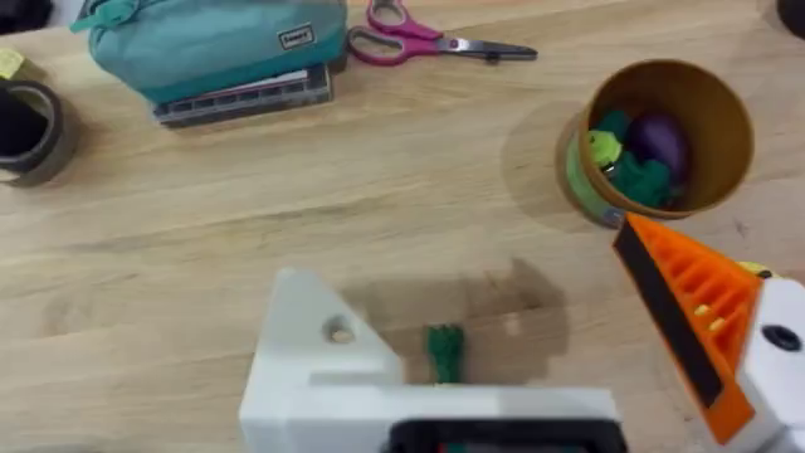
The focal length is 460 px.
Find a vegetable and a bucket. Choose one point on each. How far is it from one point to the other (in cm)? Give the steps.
Vegetable: at (443, 352), depth ≈ 43.9 cm
Bucket: at (660, 140), depth ≈ 45.7 cm
Difference across the image ≈ 30.1 cm
Depth difference = 45.7 − 43.9 = 1.8 cm
Distance = √(difference across the image² + depth difference²) = √(30.1² + 1.8²) = 30.2 cm
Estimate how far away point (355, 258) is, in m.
0.486
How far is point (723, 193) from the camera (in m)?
0.406
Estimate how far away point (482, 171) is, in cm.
50.8
